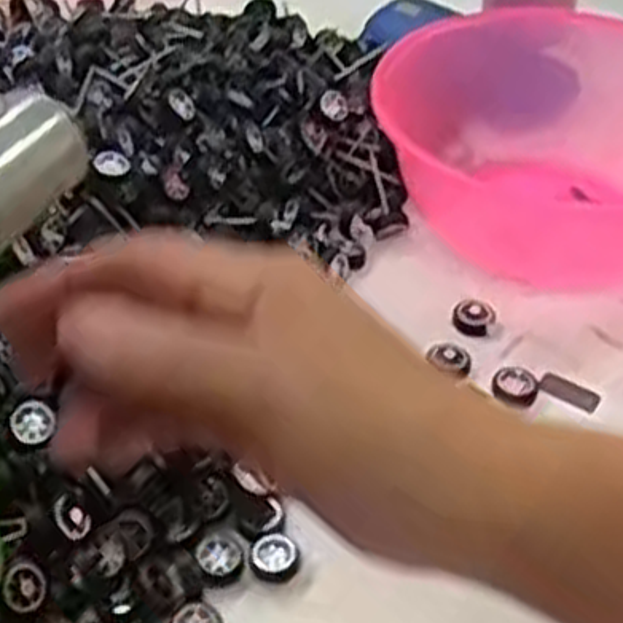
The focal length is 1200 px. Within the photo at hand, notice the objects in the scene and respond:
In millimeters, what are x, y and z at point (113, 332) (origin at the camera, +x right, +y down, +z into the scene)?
(-52, 5, 317)

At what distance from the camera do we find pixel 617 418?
0.55m

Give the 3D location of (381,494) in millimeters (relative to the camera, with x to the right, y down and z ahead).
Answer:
(19, 49, 325)

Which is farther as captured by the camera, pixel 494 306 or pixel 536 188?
pixel 536 188

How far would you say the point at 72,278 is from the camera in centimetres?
33.5

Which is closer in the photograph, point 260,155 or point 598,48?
point 260,155

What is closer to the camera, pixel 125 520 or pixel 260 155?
pixel 125 520

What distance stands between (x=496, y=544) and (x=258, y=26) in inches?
17.68

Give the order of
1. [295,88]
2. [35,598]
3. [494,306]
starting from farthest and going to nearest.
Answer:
[295,88]
[494,306]
[35,598]

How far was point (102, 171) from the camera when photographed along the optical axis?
562 mm

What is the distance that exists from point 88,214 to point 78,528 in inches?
6.56

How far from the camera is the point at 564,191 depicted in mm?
678

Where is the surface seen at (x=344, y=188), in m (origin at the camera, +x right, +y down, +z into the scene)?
(0.018, -0.067, 0.650)

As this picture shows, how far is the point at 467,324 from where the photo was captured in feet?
1.90

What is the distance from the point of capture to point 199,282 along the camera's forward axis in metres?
0.33

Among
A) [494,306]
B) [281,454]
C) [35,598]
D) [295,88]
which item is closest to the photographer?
[281,454]

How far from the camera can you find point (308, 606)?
18.01 inches

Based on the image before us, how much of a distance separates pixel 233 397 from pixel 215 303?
28 millimetres

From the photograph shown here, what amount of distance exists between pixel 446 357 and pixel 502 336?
3.8cm

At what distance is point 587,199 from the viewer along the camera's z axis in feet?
2.22

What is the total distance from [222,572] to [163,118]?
0.833 ft

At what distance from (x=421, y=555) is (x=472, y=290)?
0.28m

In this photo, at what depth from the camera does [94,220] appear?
558mm
